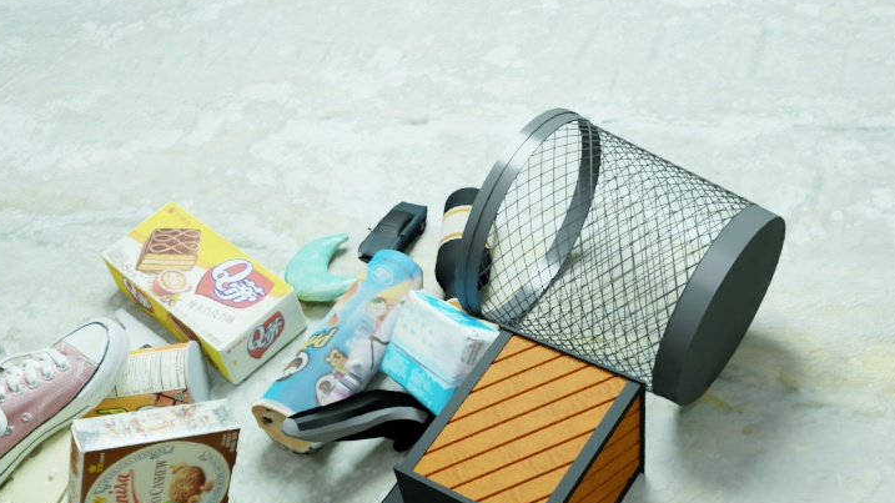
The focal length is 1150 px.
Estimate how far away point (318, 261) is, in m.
1.24
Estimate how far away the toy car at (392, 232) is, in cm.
126.5
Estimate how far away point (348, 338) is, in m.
1.12
